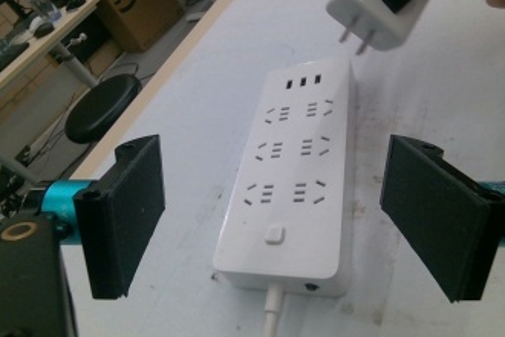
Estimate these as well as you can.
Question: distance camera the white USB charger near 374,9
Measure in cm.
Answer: Roughly 17.6 centimeters from the viewpoint.

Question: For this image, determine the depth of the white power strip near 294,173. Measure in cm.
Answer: Around 24.9 centimeters.

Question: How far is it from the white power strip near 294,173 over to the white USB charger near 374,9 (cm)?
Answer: That's roughly 12.1 centimeters.

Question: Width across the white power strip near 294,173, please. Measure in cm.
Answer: Probably around 8.7 centimeters.

